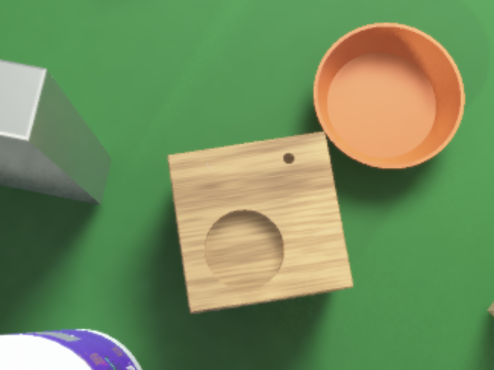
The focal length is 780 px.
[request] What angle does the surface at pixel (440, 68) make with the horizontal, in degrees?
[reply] 69
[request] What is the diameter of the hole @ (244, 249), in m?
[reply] 0.032
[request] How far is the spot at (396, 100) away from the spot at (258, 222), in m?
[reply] 0.108
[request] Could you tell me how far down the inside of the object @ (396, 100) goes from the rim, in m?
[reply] 0.018
